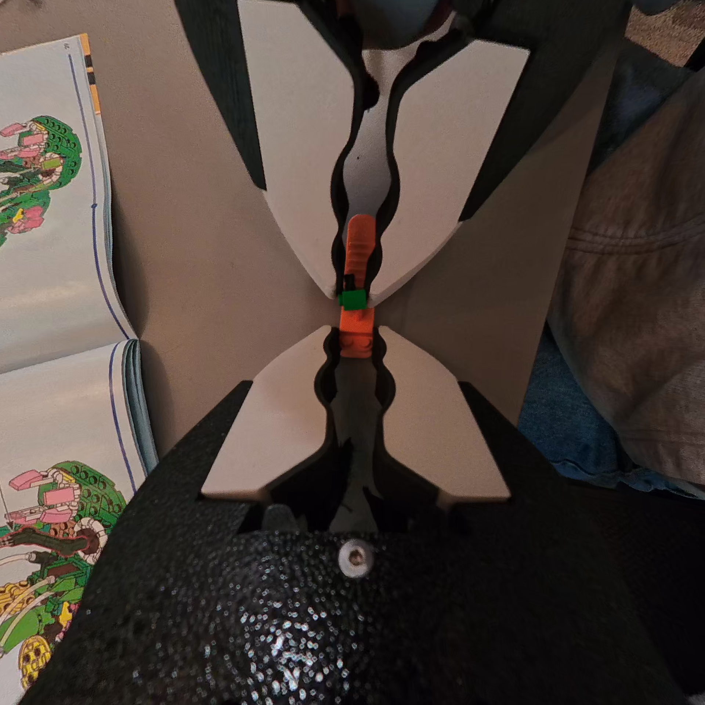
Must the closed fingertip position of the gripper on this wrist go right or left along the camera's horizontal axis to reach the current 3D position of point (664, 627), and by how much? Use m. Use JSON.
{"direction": "right", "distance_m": 0.149}

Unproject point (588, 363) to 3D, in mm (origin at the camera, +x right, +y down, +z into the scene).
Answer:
(164, 8, 205)

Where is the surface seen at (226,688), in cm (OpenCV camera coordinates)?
(-1.6, 4.2, 3.7)

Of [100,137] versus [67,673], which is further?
[100,137]

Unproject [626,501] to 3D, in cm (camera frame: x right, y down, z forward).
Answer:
(14.3, 7.8, 15.4)

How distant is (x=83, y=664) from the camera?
41 mm

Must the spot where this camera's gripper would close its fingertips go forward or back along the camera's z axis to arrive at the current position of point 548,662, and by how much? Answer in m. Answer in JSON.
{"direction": "back", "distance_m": 0.104}

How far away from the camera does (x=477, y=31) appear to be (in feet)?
0.21

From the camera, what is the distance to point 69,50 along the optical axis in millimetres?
175

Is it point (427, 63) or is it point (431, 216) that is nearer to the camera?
point (427, 63)

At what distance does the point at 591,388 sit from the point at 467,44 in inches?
9.15

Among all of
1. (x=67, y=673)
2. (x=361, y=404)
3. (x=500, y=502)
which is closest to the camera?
(x=67, y=673)

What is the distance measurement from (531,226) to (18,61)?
0.31 meters

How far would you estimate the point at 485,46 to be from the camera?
0.07 metres

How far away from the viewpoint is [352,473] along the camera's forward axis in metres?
0.14

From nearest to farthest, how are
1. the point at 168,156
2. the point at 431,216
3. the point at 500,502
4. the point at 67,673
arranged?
the point at 67,673
the point at 500,502
the point at 431,216
the point at 168,156

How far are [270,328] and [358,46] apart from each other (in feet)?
0.35

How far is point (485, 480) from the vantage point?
66 millimetres

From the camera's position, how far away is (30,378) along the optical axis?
13.5 cm

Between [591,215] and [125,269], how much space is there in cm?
31.2

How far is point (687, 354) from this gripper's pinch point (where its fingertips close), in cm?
17.2

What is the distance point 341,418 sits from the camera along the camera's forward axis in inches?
5.54

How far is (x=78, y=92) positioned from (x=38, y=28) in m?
0.06

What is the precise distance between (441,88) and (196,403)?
0.489ft

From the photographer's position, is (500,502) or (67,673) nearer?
(67,673)

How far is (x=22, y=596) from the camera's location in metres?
0.13

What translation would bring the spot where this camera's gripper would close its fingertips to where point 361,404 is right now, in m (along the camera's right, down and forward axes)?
(0.004, 0.034, -0.002)
